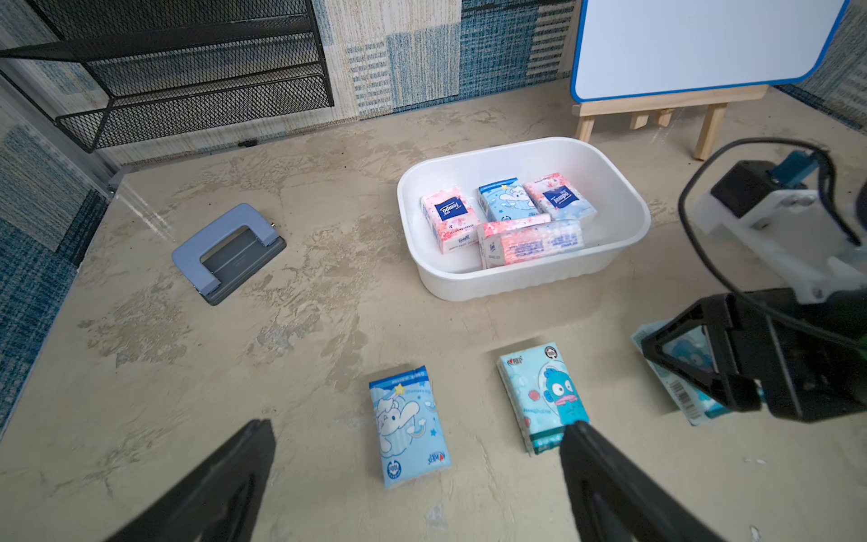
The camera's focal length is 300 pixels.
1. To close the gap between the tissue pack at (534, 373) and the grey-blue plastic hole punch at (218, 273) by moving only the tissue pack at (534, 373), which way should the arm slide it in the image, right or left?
Left
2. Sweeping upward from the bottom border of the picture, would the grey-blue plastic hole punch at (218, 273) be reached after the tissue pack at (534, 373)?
Yes
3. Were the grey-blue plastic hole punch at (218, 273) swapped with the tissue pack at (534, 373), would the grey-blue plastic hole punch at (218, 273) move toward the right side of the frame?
Yes
